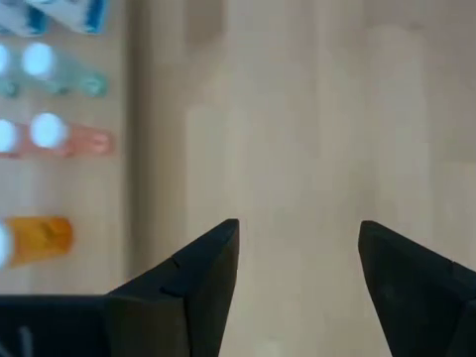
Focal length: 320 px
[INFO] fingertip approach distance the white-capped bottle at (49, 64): 16.5 cm
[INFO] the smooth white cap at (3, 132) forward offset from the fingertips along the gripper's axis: 15.3 cm
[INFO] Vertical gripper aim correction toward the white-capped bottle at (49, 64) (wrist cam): up
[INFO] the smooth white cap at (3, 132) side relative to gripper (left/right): left
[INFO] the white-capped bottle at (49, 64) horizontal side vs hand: left
